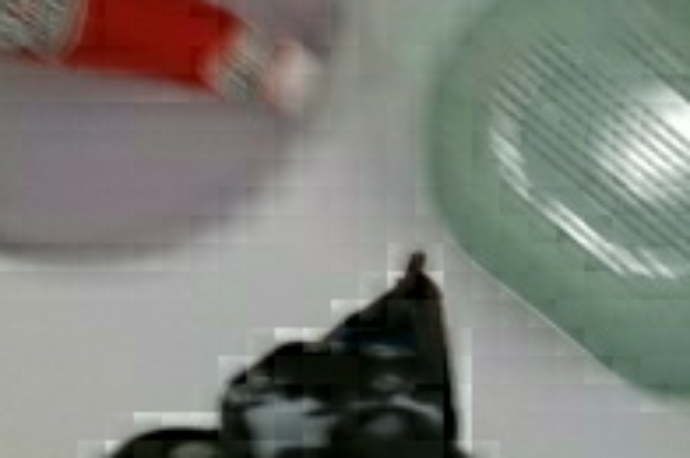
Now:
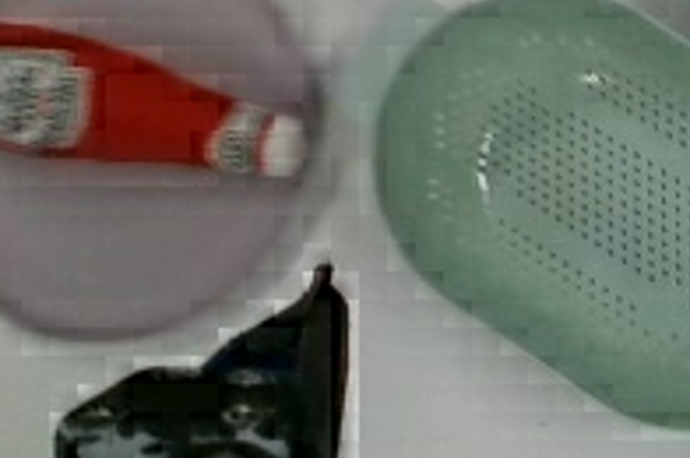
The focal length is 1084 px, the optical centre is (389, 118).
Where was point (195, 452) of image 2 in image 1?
on the gripper
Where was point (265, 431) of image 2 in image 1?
on the gripper
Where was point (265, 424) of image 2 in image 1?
on the gripper
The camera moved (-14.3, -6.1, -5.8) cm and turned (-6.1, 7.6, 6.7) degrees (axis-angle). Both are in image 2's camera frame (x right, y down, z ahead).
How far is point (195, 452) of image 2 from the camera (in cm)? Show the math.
In image 1: it moves with the camera, so can't triangulate
Estimated depth ≈ 10.4 cm
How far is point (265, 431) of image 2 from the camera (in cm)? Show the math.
In image 1: it moves with the camera, so can't triangulate
Estimated depth ≈ 10.9 cm
